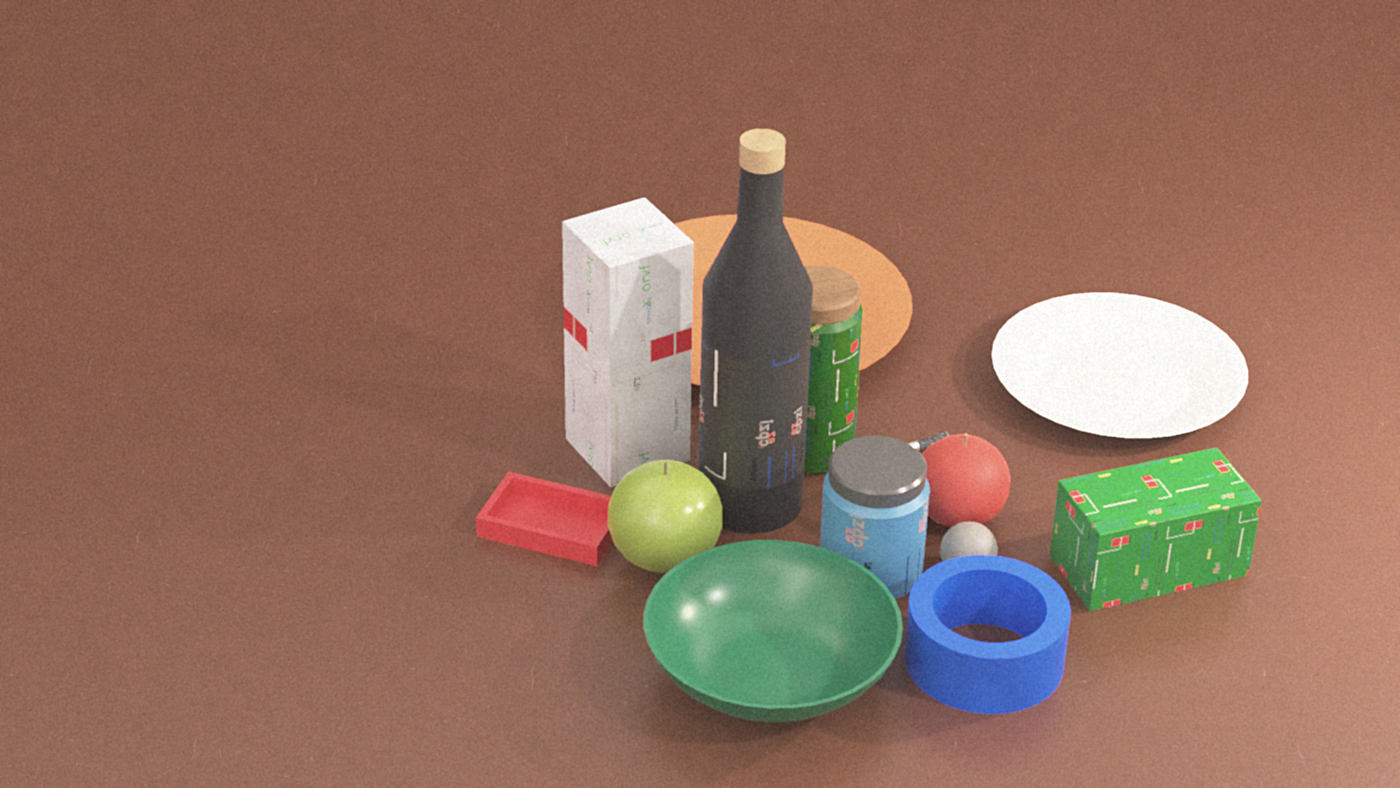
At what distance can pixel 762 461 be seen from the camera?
6.092 feet

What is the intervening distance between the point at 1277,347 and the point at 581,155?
62.8 cm

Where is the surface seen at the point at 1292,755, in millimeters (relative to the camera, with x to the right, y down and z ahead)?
(383, 234, 1715)

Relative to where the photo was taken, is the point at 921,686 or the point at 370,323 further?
the point at 370,323

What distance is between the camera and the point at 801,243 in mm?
2186

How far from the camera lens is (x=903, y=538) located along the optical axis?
70.82 inches

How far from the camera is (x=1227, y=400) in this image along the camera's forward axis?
200.5cm

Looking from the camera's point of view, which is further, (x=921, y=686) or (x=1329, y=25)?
(x=1329, y=25)

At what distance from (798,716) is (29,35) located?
3.891 ft

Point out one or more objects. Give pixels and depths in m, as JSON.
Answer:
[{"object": "tray", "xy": [547, 518], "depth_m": 1.899}, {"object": "box", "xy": [1154, 528], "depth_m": 1.804}]

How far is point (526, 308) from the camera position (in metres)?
2.125

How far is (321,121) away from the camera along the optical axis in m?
2.365

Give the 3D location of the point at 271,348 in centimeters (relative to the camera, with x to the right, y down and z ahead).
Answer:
(-33.5, -3.6, 207.3)

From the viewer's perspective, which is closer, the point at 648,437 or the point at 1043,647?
the point at 1043,647

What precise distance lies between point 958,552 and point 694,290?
0.409 meters

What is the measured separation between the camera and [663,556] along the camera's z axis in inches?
71.60

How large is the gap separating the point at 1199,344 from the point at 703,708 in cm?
56.7

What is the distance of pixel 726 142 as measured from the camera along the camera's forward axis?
92.39 inches
